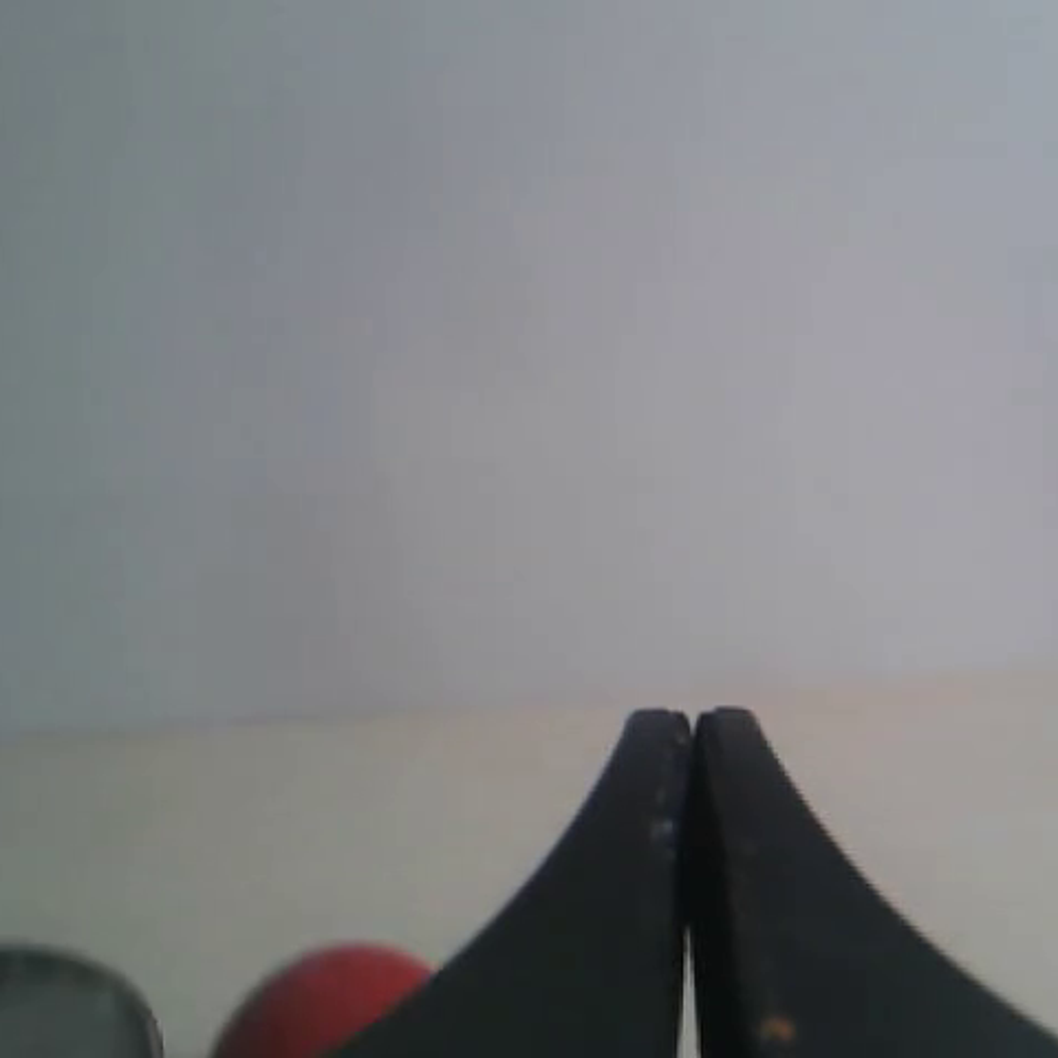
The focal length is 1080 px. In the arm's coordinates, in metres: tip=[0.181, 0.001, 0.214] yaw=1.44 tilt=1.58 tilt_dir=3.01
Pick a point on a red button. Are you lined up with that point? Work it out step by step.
Red button: pixel (316, 1003)
Spot straight below the gripper: below the picture
Error right in the picture ≈ -0.134 m
Error up in the picture ≈ 0.181 m
Picture right, in the arm's axes = (cos(yaw), sin(yaw)) = (cos(1.44), sin(1.44)) = (0.130, 0.991)
Picture up, in the arm's axes = (-sin(yaw), cos(yaw)) = (-0.991, 0.130)
Move = error right · picture right + error up · picture up = -0.134 · (0.130, 0.991) + 0.181 · (-0.991, 0.130) = (-0.197, -0.109) m
Target = tip + move = (0.181, 0.001) + (-0.197, -0.109) = (-0.016, -0.108) m
Length of the move = √((-0.197)² + (-0.109)²) = 0.225 m
Lined up (within 0.02 m)? 0.225 ≥ 0.02, so no
